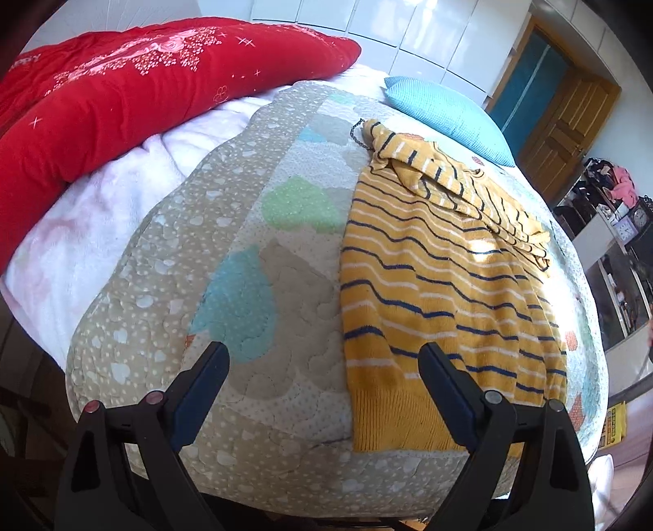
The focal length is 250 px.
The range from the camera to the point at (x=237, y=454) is 0.129 meters.
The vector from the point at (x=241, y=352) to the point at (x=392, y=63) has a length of 2.203 meters.
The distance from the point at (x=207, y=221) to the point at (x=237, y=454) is 0.195 meters.
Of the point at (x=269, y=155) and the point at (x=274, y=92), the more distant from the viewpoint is the point at (x=274, y=92).
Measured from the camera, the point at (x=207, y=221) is 0.212 meters away.
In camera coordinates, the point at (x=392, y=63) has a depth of 1.405 meters.
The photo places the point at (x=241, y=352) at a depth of 0.154 meters.
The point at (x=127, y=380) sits 0.123 meters from the camera.
